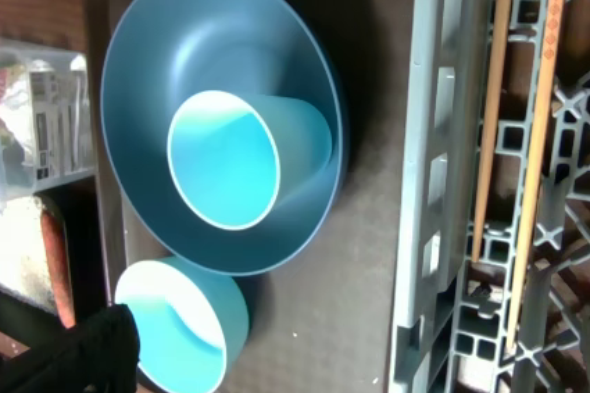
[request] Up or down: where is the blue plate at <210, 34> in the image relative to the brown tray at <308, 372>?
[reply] up
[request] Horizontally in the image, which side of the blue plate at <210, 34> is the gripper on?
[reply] right
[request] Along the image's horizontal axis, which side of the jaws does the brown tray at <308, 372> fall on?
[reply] left
